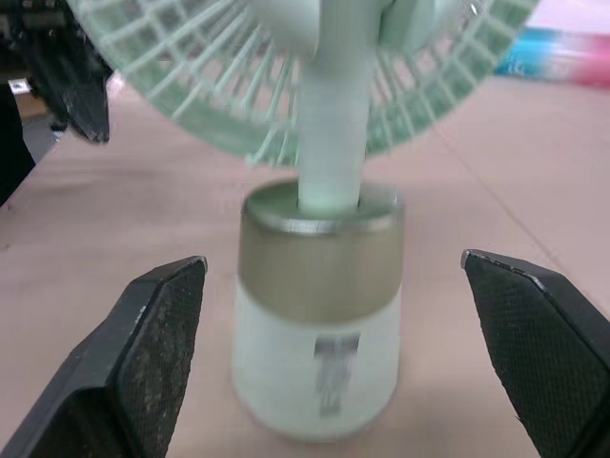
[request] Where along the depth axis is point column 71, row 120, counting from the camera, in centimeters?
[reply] 18.2 cm
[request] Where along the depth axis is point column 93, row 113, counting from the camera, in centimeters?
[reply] 18.8 cm
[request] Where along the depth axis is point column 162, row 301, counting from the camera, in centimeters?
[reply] 7.1 cm
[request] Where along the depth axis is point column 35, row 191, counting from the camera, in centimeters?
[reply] 28.7 cm
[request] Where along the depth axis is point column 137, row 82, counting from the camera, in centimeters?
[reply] 9.5 cm
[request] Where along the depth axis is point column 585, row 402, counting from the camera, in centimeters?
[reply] 6.0 cm
